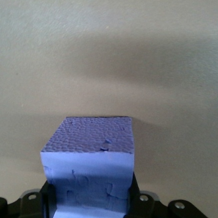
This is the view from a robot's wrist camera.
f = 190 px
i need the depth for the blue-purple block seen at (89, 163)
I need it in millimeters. 123 millimeters
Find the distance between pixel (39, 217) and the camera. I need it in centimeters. 8.7 centimeters
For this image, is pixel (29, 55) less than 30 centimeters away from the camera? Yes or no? yes
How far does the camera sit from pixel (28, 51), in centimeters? 16.0 centimeters
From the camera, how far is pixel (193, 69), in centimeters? 16.2 centimeters
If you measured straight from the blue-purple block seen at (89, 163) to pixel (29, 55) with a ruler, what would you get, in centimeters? 10.3 centimeters
